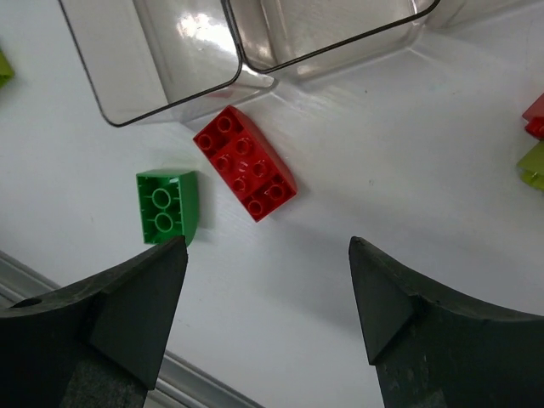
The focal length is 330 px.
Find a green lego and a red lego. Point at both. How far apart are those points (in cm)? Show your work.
Green lego: at (167, 191), depth ≈ 20.7 cm
Red lego: at (233, 144), depth ≈ 19.1 cm
Difference across the image ≈ 5.1 cm
Depth difference = 20.7 − 19.1 = 1.6 cm
Distance = √(difference across the image² + depth difference²) = √(5.1² + 1.6²) = 5.3 cm
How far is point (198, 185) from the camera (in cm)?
22.4
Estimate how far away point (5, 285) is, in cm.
30.4
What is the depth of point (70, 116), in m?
0.24
